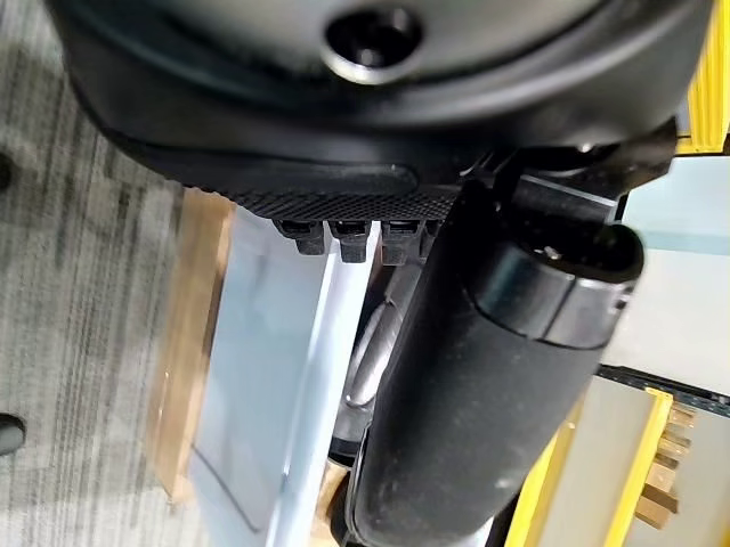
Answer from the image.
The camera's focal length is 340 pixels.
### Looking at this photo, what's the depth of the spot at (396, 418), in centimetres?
Around 7.7 cm

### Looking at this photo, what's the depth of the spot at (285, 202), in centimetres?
Around 9.1 cm

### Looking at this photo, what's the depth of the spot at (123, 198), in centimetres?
Around 52.0 cm

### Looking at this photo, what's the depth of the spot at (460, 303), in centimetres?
Around 6.4 cm

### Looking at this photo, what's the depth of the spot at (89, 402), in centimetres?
Around 55.0 cm

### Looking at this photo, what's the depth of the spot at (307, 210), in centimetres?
Around 9.7 cm

